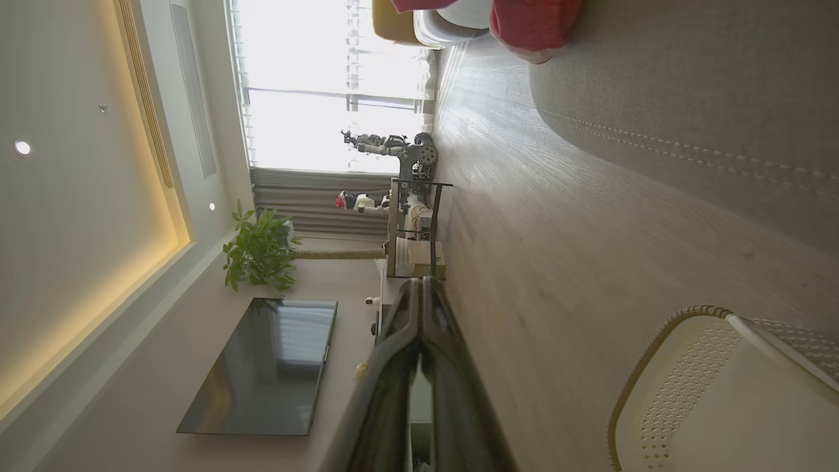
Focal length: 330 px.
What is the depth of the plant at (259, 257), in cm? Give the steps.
True size ≈ 80.2 cm
Edges: (257, 285), (263, 209)
Size in pixels = √((263 − 257)² + (285 − 209)²) = 76 px
Distance = focal length × true size / size in pixels = 330 × 80.2 / 76 = 348.2 cm
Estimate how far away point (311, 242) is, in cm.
409.5
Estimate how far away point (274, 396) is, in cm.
217.9
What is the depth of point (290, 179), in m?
4.143
